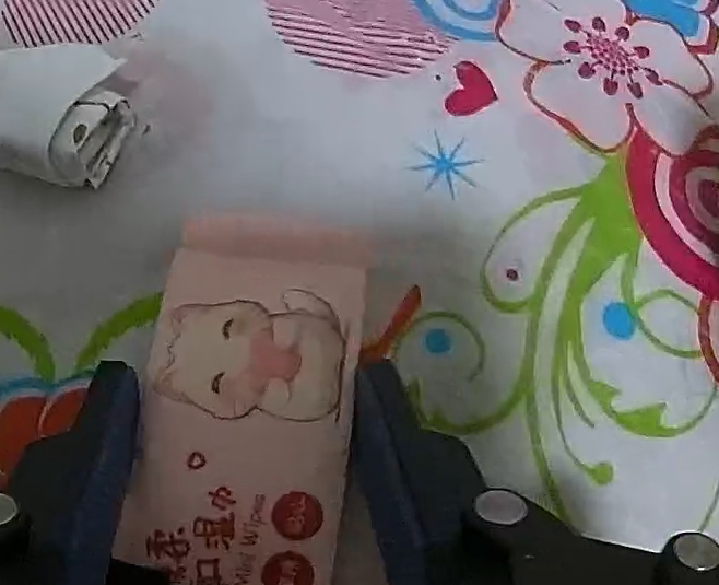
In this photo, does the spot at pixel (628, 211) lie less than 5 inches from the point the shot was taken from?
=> no
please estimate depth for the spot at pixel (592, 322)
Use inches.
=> It's 5.6 inches away.
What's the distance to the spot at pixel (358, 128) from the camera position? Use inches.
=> 6.3 inches.
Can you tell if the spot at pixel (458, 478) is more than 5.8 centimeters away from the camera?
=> yes
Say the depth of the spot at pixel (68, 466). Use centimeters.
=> Estimated at 8.5 centimeters.
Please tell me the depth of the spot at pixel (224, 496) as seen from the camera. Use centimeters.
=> Approximately 11.3 centimeters.
